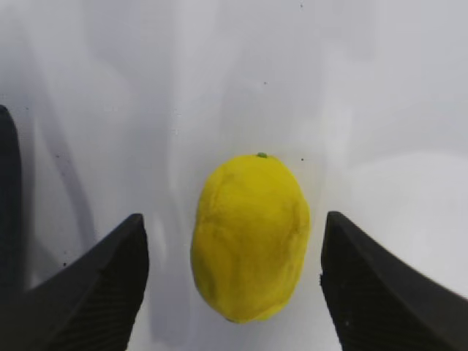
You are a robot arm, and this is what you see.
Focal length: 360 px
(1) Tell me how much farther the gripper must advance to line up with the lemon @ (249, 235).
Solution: 0.006 meters
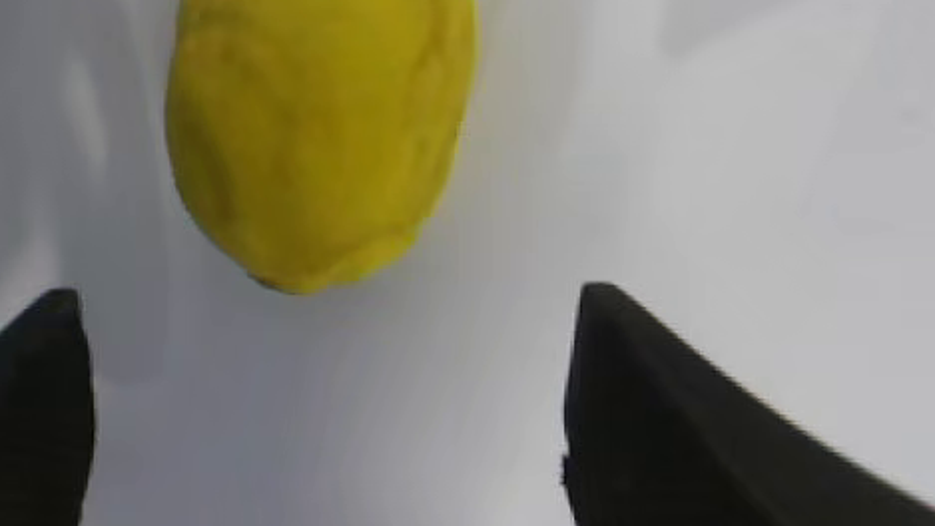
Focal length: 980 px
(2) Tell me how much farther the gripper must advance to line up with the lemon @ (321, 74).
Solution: 0.032 meters
